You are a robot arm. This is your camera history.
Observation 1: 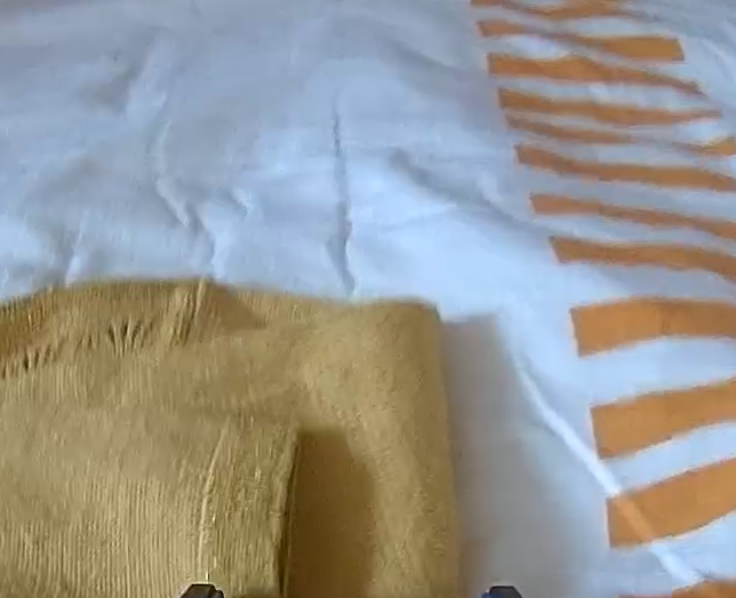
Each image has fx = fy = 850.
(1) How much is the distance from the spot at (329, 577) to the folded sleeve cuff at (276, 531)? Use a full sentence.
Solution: The straight-line distance between the spot at (329, 577) and the folded sleeve cuff at (276, 531) is 0.6 in.
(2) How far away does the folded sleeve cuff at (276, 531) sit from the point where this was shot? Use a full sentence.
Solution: The folded sleeve cuff at (276, 531) sits 6.5 in from the camera.
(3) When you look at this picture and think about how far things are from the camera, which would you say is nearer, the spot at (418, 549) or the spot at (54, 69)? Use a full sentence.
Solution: Comparing the spot at (418, 549) and the spot at (54, 69), the smaller distance from the camera belongs to the spot at (418, 549).
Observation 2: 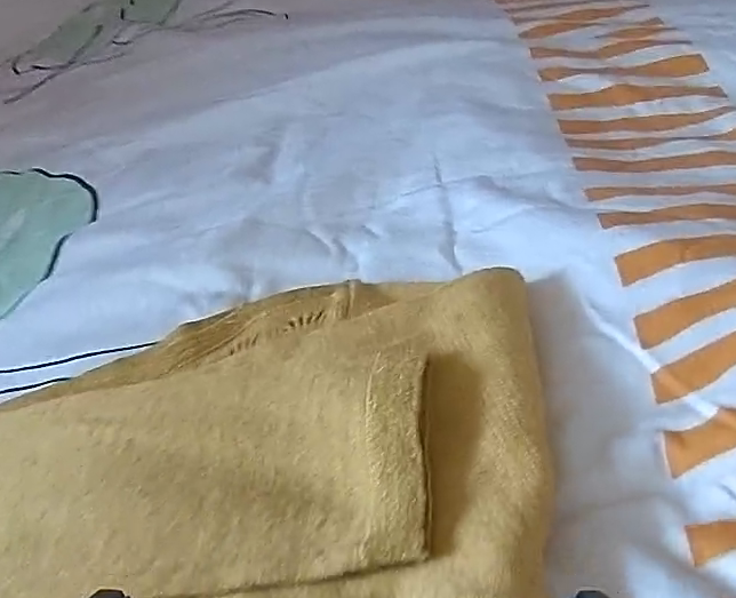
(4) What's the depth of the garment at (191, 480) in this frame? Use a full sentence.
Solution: The garment at (191, 480) has a depth from the camera of 10.1 in.
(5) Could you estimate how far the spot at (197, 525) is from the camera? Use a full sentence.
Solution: Along the camera's viewing axis, the spot at (197, 525) is 9.5 in out.
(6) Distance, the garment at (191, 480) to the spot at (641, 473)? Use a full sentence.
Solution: The 3D distance between the garment at (191, 480) and the spot at (641, 473) comes to 5.4 in.
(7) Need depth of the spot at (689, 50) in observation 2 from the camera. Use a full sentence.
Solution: Relative to the camera, the spot at (689, 50) in observation 2 sits at a depth of 18.7 in.
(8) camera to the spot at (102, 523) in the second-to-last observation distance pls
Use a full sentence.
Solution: The image puts the spot at (102, 523) in the second-to-last observation at a depth of 6.6 in.
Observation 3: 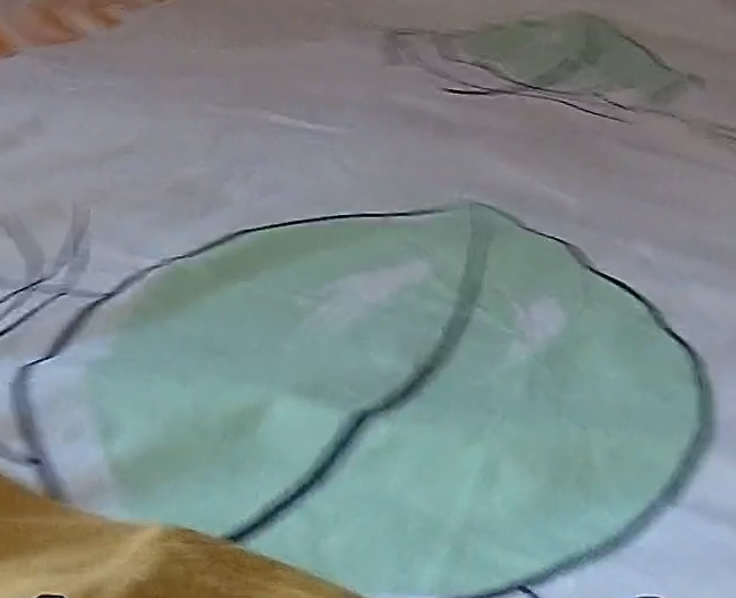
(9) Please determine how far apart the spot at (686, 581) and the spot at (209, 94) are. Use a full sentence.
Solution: Taking depth into account, the spot at (686, 581) and the spot at (209, 94) are 17.7 in apart.
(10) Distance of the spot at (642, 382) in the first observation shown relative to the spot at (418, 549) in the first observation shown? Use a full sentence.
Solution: The segment joining the spot at (418, 549) in the first observation shown and the spot at (642, 382) in the first observation shown has a length of 3.0 in.
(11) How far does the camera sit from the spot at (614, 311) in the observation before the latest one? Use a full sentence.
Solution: Measured from the camera, the spot at (614, 311) in the observation before the latest one is 11.3 in away.
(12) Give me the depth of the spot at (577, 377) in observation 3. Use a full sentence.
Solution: The camera is separated from the spot at (577, 377) in observation 3 by 12.3 in.
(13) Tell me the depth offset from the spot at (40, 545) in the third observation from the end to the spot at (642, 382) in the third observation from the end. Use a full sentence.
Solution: The additional distance from the camera to the spot at (642, 382) in the third observation from the end, beyond the spot at (40, 545) in the third observation from the end, is 1.6 in.
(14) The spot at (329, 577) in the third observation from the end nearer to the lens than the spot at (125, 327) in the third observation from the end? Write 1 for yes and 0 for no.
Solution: 1
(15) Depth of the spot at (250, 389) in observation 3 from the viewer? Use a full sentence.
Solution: The spot at (250, 389) in observation 3 lies at roughly 11.2 in from the camera.
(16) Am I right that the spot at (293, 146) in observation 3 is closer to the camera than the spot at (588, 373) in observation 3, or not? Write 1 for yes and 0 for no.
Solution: 0
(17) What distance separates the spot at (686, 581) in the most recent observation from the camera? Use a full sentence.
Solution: Judging by eye, the spot at (686, 581) in the most recent observation is 8.7 in from the camera.
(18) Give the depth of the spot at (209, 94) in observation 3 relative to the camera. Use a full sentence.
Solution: The distance between the lens and the spot at (209, 94) in observation 3 is 22.1 in.
